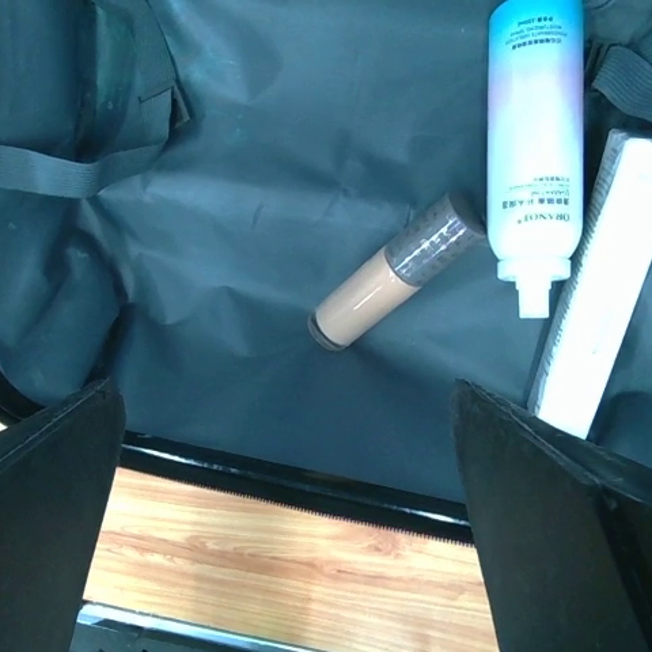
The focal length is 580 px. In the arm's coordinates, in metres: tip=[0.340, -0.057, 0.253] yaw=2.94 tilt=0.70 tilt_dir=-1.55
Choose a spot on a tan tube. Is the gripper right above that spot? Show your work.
Tan tube: at (395, 279)
Where the gripper would land: (341, 287)
Offset right in the image ≈ 0.031 m
Offset up in the image ≈ 0.007 m
Image right, in the arm's axes = (cos(yaw), sin(yaw)) = (cos(2.94), sin(2.94)) = (-0.980, 0.200)
Image up, in the arm's axes = (-sin(yaw), cos(yaw)) = (-0.200, -0.980)
Move = offset right * image right + offset up * image up = 0.031 * (-0.980, 0.200) + 0.007 * (-0.200, -0.980) = (-0.032, -0.001) m
Target = tip + move = (0.340, -0.057) + (-0.032, -0.001) = (0.308, -0.058) m
Length of the move = sqrt((-0.032)^2 + (-0.001)^2) = 0.032 m
Lined up (within 0.02 m)? 0.032 >= 0.02, so no
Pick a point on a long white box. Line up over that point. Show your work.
Long white box: at (606, 285)
Where the gripper would land: (341, 287)
Offset right in the image ≈ 0.132 m
Offset up in the image ≈ 0.009 m
Image right, in the arm's axes = (cos(yaw), sin(yaw)) = (cos(2.94), sin(2.94)) = (-0.980, 0.200)
Image up, in the arm's axes = (-sin(yaw), cos(yaw)) = (-0.200, -0.980)
Move = offset right * image right + offset up * image up = 0.132 * (-0.980, 0.200) + 0.009 * (-0.200, -0.980) = (-0.131, 0.018) m
Target = tip + move = (0.340, -0.057) + (-0.131, 0.018) = (0.209, -0.039) m
Length of the move = sqrt((-0.131)^2 + 0.018^2) = 0.132 m
Lined up already (within 0.02 m)? 0.132 >= 0.02, so no
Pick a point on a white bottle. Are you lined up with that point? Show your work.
White bottle: at (535, 136)
Where the gripper would land: (341, 287)
Offset right in the image ≈ 0.096 m
Offset up in the image ≈ 0.080 m
Image right, in the arm's axes = (cos(yaw), sin(yaw)) = (cos(2.94), sin(2.94)) = (-0.980, 0.200)
Image up, in the arm's axes = (-sin(yaw), cos(yaw)) = (-0.200, -0.980)
Move = offset right * image right + offset up * image up = 0.096 * (-0.980, 0.200) + 0.080 * (-0.200, -0.980) = (-0.110, -0.059) m
Target = tip + move = (0.340, -0.057) + (-0.110, -0.059) = (0.230, -0.116) m
Length of the move = sqrt((-0.110)^2 + (-0.059)^2) = 0.125 m
Lined up (within 0.02 m)? 0.125 >= 0.02, so no
